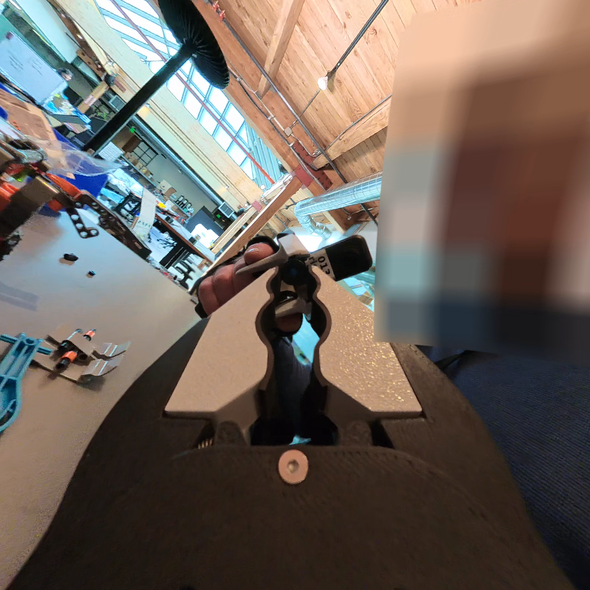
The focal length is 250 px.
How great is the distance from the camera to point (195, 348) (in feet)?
0.267

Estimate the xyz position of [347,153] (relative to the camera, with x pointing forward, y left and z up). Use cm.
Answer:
(361.7, -76.1, 207.2)

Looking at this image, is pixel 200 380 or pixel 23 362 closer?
pixel 200 380

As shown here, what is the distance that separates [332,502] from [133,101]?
1692 millimetres

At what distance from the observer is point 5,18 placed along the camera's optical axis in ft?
13.510

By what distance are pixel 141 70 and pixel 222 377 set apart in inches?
286.52

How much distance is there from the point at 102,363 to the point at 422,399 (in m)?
0.242

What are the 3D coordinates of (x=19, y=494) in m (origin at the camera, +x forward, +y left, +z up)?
(0.118, 0.132, -0.095)

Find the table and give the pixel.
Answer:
(96, 303)

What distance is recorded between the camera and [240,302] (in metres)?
0.103

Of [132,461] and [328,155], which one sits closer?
[132,461]

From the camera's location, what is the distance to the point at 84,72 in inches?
193.80

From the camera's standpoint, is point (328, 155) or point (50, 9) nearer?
point (328, 155)

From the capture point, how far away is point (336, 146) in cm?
324.0

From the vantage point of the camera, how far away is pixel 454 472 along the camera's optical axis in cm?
5.2

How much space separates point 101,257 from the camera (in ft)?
1.359

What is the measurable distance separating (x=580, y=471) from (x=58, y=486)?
300 mm

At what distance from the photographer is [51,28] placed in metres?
4.561
